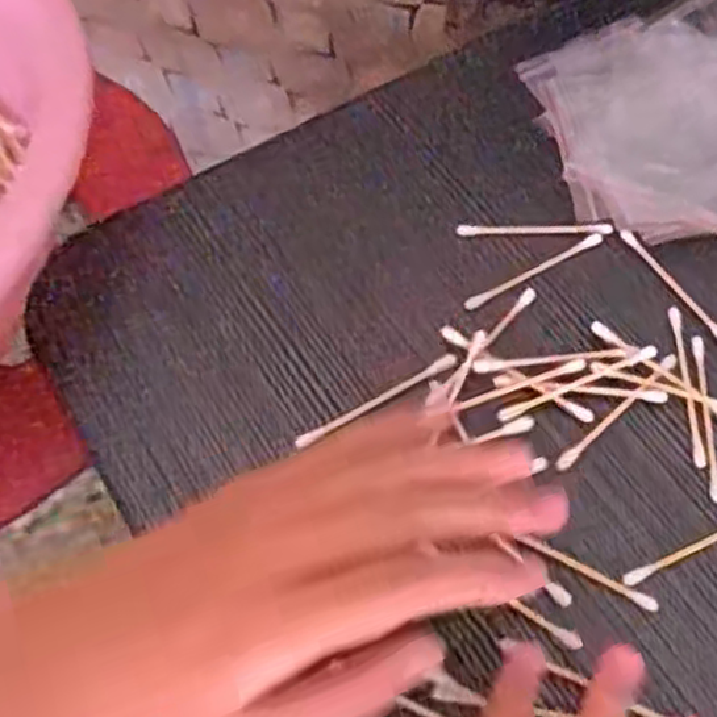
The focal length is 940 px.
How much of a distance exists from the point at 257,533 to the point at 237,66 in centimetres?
54.5

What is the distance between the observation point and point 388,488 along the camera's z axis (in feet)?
0.958

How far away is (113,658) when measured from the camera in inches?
11.55

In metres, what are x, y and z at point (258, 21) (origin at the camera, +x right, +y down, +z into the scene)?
(-0.072, -0.250, 0.697)

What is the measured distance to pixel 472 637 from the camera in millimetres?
340

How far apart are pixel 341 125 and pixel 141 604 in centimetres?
24.5

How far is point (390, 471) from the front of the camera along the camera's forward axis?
295mm

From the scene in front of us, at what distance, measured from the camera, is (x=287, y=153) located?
44.6 centimetres

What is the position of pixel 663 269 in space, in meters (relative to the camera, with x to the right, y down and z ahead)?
(0.135, -0.039, 0.401)

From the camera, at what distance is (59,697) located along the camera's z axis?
0.298 metres

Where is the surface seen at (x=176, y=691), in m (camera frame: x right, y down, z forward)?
(-0.046, 0.089, 0.287)

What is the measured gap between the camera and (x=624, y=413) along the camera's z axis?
1.224 feet

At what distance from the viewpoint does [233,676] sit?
0.283m

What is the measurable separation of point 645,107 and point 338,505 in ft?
0.868

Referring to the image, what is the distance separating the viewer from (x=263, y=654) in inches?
11.08

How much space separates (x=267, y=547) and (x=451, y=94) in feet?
0.822
